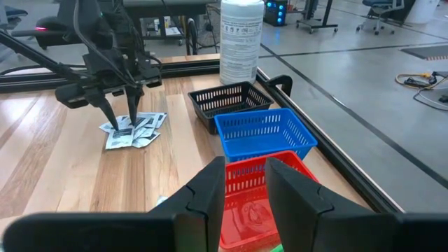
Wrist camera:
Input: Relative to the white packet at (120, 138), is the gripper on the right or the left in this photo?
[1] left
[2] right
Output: 2
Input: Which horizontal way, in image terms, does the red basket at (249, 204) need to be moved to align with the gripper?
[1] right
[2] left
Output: 2
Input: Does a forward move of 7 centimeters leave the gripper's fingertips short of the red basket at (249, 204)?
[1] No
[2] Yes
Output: 2
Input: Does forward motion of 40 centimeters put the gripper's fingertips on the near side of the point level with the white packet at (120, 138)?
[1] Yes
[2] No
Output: 2
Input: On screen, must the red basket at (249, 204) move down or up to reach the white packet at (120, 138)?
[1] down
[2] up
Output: 2
